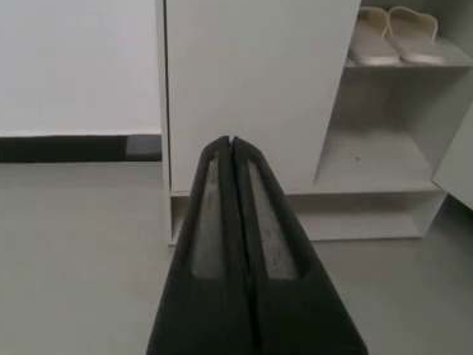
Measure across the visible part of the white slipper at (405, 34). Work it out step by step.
Real size ≈ 6.4 cm
Endpoints: (388, 34), (435, 36)
Apparent size = √((435 − 388)² + (36 − 34)²) = 47 px
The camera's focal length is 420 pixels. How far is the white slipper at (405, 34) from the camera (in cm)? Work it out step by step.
Depth = focal length × real size / apparent size = 420 × 6.4 / 47 = 57.2 cm
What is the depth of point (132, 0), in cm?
63.9
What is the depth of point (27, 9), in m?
0.640
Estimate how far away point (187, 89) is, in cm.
47.3
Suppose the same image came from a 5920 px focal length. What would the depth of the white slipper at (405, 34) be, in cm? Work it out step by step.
Depth = focal length × real size / apparent size = 5920 × 6.4 / 47 = 806.1 cm
